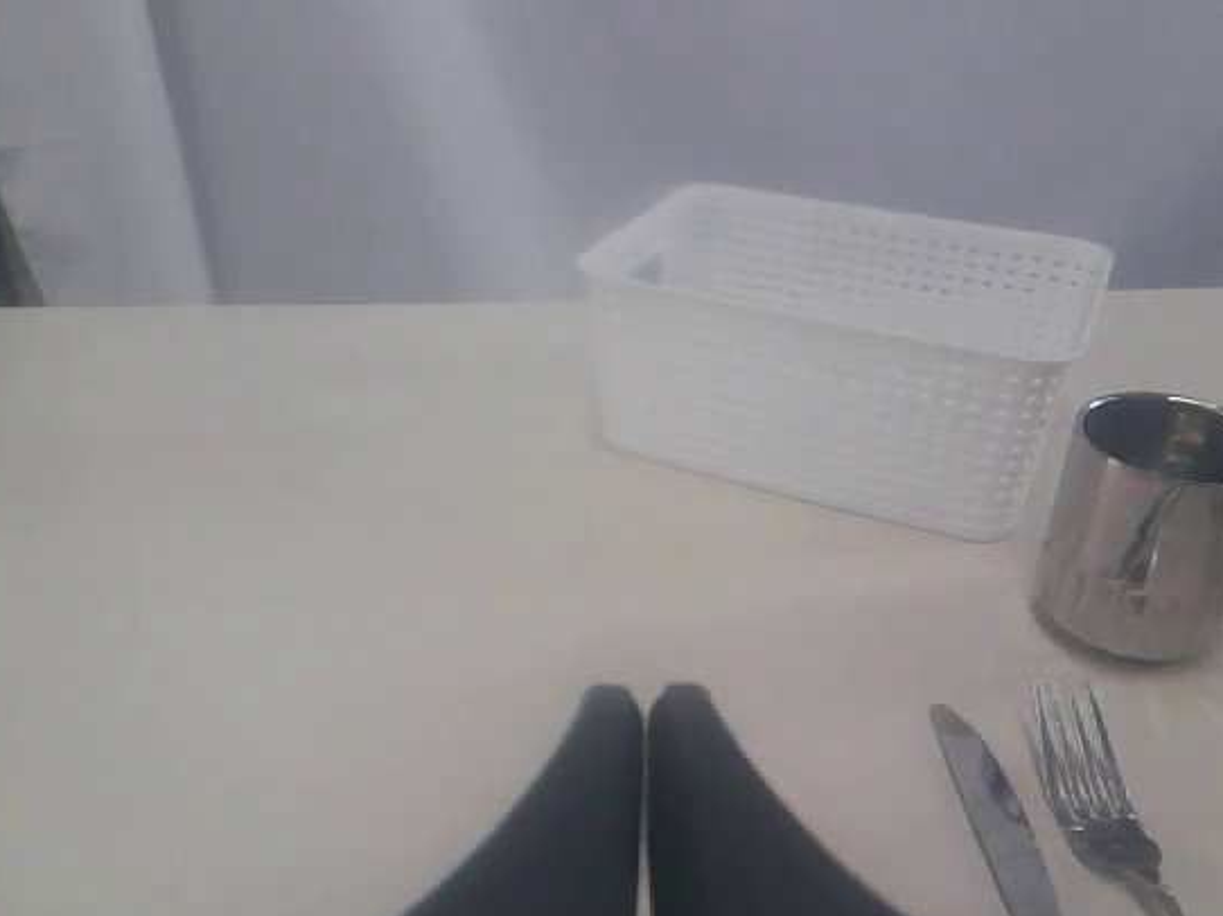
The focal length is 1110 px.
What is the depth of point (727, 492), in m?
0.507
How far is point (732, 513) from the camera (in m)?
0.494
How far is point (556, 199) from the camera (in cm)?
80.5
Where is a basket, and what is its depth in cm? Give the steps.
Position in the image: (838, 339)
Endpoints: (587, 289), (1056, 397)
Size in the image = √((1056 - 587)² + (397 - 289)²) = 481 px
Real size ≈ 19.8 cm
Distance = focal length × real size / size in the image = 1110 × 19.8 / 481 = 45.7 cm
